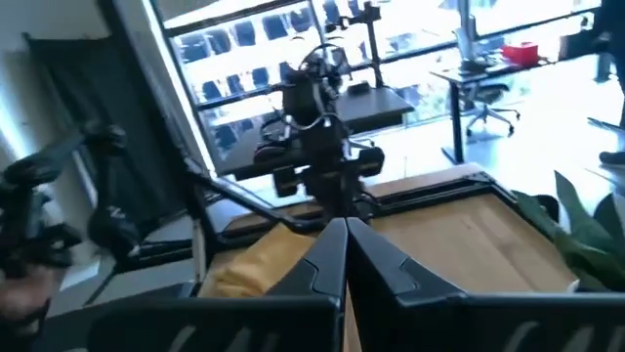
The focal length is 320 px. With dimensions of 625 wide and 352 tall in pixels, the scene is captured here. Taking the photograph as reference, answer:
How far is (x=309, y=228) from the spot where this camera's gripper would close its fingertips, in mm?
691

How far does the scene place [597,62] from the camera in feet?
10.348

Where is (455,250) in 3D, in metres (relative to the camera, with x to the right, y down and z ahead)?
(0.281, 0.147, 0.633)

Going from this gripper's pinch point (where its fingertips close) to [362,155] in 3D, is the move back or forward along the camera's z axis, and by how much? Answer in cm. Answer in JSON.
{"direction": "forward", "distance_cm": 41.1}

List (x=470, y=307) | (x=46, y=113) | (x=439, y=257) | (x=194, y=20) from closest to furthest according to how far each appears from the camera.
(x=470, y=307) < (x=439, y=257) < (x=46, y=113) < (x=194, y=20)

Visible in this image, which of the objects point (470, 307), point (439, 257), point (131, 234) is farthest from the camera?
point (131, 234)

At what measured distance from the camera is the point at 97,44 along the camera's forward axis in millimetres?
2620

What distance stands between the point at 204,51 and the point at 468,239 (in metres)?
3.308

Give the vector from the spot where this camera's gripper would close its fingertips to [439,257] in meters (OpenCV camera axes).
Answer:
(0.237, 0.140, 0.517)

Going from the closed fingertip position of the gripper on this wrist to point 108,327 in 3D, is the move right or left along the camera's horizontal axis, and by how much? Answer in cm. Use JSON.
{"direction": "left", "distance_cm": 3.4}

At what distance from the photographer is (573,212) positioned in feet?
1.358

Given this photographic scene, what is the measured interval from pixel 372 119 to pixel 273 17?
2.500m

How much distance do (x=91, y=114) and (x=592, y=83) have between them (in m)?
4.774

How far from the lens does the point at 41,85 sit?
2400 mm

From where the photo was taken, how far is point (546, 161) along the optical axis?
2.584 meters

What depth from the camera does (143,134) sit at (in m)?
2.770

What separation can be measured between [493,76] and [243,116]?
2.425 meters

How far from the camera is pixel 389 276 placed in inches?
2.60

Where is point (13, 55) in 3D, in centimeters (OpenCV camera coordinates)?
(-215.7, -87.1, 223.8)

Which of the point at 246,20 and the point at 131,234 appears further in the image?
the point at 246,20

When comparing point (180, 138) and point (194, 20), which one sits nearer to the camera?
point (180, 138)

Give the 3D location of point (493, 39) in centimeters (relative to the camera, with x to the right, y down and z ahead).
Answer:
(187.7, -145.2, 330.3)

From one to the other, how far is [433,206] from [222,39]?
10.182 feet

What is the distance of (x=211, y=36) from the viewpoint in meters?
3.207

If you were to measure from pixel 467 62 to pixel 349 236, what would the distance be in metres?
2.693

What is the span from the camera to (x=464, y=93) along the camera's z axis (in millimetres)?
3288

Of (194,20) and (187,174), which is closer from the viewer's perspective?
(187,174)
